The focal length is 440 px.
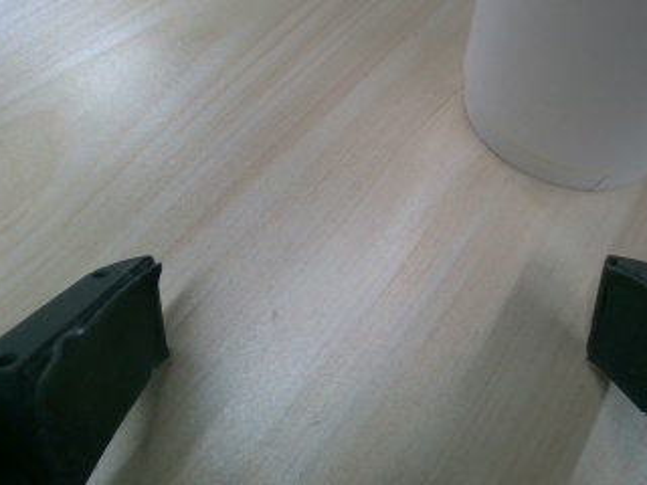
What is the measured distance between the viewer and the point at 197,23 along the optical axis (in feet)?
0.48

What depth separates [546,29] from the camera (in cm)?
8.3

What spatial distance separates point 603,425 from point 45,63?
0.18 meters

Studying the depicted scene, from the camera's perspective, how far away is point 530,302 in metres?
0.10

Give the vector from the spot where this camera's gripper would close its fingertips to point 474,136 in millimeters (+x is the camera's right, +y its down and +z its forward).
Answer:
(30, -36, 8)

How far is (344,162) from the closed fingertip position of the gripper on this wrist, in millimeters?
29

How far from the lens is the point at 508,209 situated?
4.32 inches

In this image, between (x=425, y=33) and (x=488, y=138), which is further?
(x=425, y=33)

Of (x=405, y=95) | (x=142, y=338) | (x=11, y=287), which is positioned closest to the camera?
(x=142, y=338)

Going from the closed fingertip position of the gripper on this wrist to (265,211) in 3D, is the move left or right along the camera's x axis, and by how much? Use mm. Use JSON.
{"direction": "left", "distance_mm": 27}

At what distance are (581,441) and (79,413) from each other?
0.293ft

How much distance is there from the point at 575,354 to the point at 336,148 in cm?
7.6

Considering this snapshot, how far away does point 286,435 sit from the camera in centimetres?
8.7

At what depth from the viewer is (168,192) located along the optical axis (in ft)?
0.38

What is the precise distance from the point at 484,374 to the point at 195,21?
138mm

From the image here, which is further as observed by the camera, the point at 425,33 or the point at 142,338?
the point at 425,33

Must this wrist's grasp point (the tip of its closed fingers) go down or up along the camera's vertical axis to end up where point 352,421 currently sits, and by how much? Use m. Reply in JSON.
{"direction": "down", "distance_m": 0.030}

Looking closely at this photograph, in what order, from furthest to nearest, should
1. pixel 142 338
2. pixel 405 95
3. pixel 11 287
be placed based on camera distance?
pixel 405 95 → pixel 11 287 → pixel 142 338

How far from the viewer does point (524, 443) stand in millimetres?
85

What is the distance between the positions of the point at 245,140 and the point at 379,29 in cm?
6.1

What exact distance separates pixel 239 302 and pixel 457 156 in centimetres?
6.9

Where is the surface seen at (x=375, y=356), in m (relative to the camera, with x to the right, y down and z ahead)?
(0.011, 0.024, 0.094)

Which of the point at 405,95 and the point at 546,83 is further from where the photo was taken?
the point at 405,95

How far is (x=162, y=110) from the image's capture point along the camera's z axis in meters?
0.13

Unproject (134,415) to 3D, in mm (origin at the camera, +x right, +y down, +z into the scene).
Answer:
(-39, 36, 90)

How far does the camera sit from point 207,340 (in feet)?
0.32

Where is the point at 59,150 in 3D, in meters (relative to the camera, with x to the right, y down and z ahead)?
(-0.073, -0.026, 0.121)
